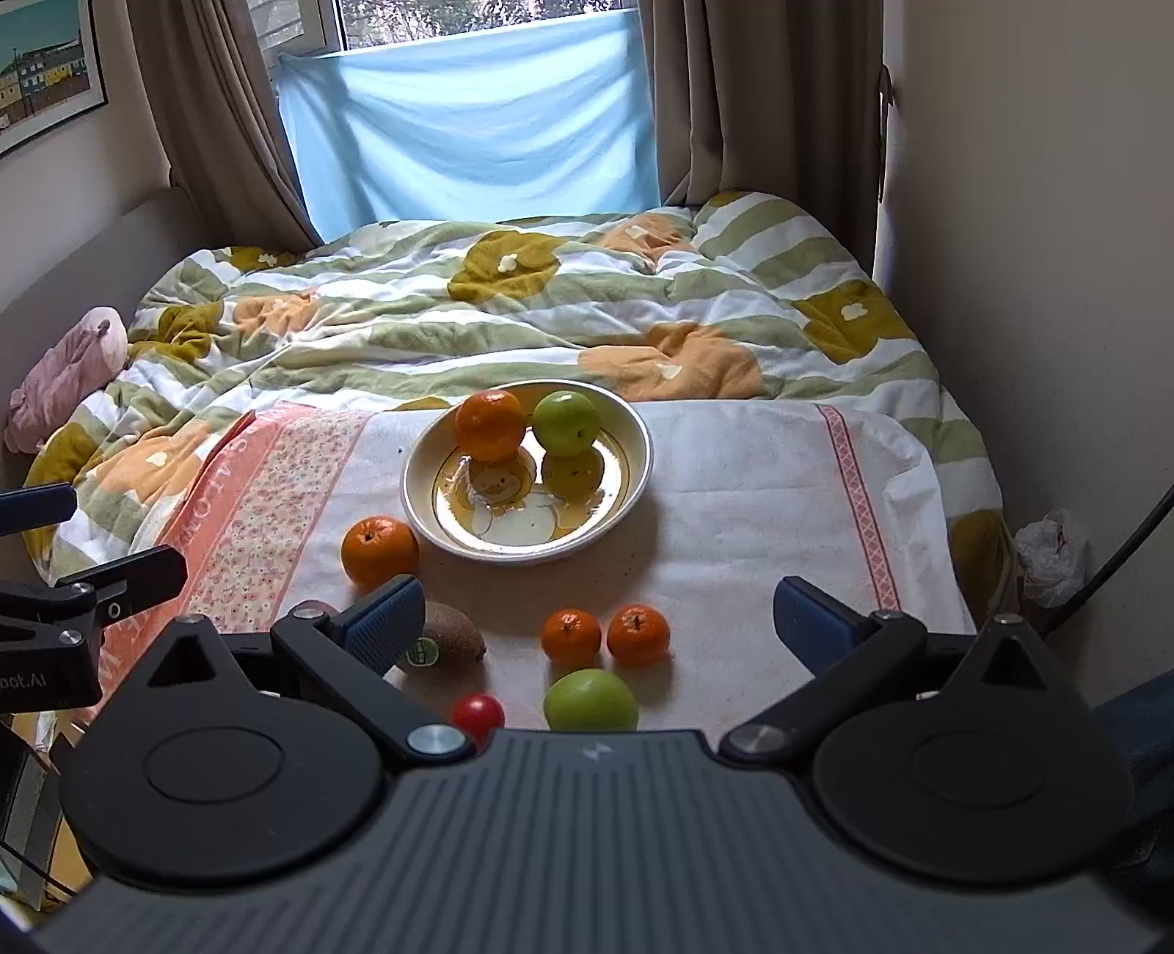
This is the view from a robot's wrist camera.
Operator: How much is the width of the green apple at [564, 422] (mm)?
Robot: It's about 53 mm across.
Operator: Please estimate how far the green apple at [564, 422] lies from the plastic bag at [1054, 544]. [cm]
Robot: It's about 75.9 cm.
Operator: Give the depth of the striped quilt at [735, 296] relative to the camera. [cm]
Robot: It's about 92.7 cm away.
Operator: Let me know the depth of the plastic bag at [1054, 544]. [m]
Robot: Depth: 0.603 m.
